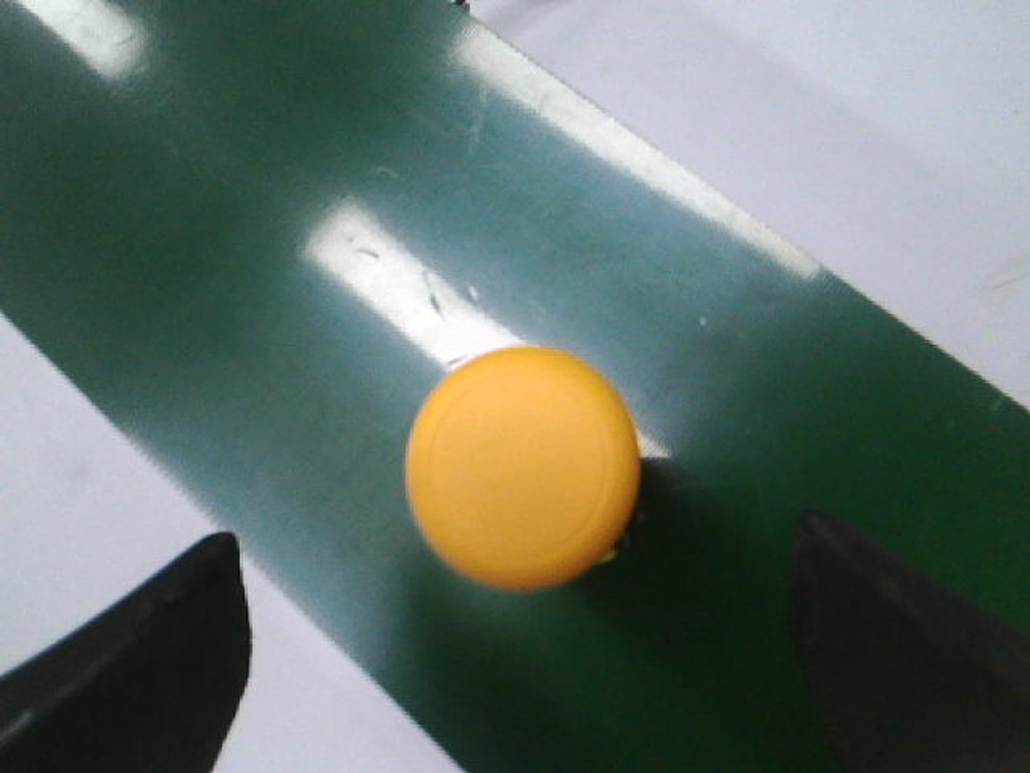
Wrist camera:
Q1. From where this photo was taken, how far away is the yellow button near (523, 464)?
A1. about 123 mm

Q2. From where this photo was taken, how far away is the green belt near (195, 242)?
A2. about 222 mm

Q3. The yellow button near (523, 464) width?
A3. about 38 mm

